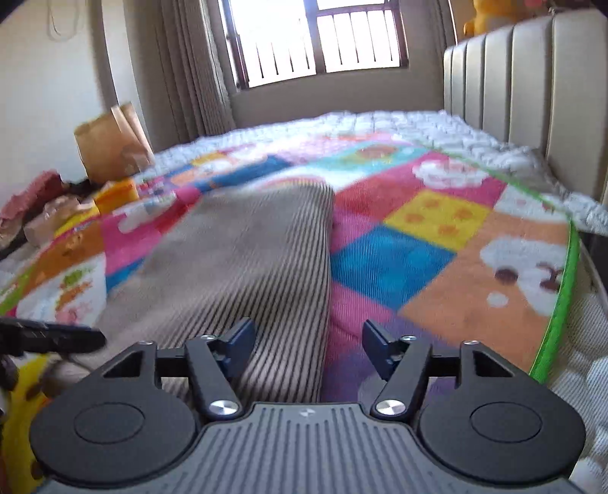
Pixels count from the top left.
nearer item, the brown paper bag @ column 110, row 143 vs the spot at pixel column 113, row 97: brown paper bag @ column 110, row 143
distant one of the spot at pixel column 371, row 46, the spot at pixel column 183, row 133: spot at pixel column 183, row 133
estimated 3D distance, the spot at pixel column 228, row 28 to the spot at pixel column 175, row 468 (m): 2.70
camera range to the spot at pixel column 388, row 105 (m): 1.81
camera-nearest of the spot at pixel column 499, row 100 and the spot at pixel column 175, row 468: spot at pixel column 175, row 468
